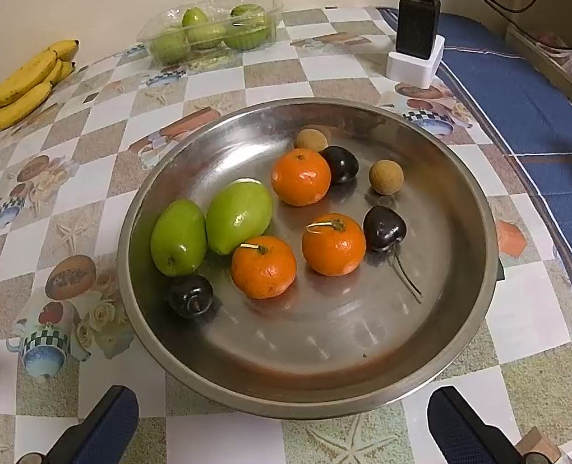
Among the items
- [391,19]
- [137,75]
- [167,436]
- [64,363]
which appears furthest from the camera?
[391,19]

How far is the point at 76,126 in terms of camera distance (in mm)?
363

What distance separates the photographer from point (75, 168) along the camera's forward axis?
31.1cm

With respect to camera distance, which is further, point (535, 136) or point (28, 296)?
point (535, 136)

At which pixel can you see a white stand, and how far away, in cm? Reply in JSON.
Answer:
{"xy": [414, 70], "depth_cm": 32.1}

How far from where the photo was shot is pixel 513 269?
0.20 meters

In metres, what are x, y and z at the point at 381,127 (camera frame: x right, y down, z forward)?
(0.074, -0.084, 0.255)

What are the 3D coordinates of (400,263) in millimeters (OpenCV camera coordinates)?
(71, 18, 206)

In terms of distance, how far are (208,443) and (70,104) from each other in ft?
1.57

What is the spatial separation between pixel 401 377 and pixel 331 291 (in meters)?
0.07

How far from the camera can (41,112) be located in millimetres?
425

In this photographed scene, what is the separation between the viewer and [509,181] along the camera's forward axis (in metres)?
0.24

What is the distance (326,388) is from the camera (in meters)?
0.16

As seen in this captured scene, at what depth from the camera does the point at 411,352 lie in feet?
0.55

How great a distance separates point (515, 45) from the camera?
0.43m

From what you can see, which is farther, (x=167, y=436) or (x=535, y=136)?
(x=535, y=136)

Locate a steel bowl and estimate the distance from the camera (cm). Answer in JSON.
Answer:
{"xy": [450, 330], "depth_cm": 15.8}

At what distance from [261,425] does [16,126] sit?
584 mm

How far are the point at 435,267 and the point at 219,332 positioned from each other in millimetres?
141
